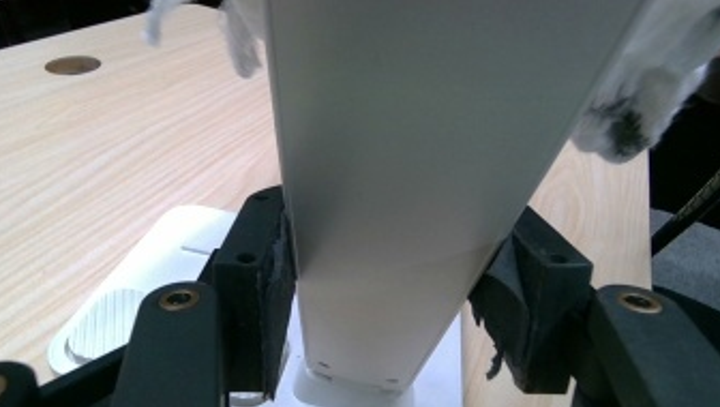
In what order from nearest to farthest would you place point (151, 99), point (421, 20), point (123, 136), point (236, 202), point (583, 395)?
point (421, 20) → point (583, 395) → point (236, 202) → point (123, 136) → point (151, 99)

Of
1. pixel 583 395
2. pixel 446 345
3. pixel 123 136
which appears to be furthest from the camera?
pixel 123 136

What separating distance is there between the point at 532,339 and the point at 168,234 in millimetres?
214

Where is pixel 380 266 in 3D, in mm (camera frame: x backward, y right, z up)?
(-88, 4, -12)

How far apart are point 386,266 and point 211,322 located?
0.04 metres

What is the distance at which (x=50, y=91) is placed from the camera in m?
0.39

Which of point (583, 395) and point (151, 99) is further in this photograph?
point (151, 99)

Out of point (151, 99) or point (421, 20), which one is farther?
point (151, 99)

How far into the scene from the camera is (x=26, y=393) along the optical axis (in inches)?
2.13

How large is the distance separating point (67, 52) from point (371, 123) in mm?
524

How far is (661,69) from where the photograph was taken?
0.252 feet

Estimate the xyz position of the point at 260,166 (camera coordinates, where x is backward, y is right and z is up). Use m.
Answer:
(-0.337, -0.073, 0.027)

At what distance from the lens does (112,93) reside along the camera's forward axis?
402 millimetres

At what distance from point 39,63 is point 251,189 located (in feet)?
0.96

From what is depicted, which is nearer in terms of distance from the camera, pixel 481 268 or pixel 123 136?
pixel 481 268

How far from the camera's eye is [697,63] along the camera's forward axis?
7.4 cm

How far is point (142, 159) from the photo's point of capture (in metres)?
0.33

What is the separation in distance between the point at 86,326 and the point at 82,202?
0.362 ft

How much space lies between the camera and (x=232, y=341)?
7.7 centimetres

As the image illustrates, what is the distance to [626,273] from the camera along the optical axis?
0.29 m

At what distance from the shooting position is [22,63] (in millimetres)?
430

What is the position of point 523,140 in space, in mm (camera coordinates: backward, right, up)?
(-59, 20, 8)

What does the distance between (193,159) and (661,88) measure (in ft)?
1.01
